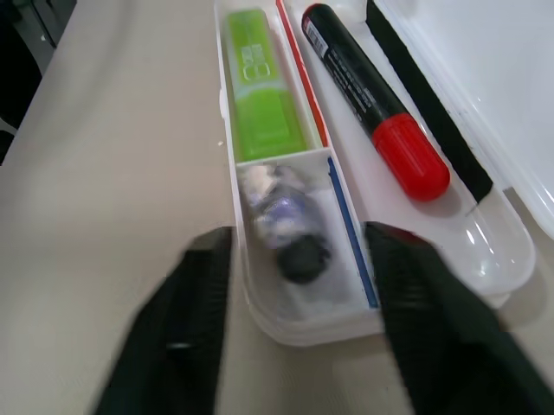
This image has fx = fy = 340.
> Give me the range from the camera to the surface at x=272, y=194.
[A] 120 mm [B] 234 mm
[A] 120 mm
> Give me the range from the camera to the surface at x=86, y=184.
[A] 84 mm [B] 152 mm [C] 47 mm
[B] 152 mm
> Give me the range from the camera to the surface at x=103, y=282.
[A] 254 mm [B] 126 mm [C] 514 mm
[B] 126 mm
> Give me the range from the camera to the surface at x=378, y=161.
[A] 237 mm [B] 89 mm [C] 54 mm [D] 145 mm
[D] 145 mm
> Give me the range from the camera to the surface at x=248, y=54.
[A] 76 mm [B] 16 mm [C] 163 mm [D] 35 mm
[C] 163 mm
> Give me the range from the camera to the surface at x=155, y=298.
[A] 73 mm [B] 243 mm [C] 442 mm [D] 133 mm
[A] 73 mm
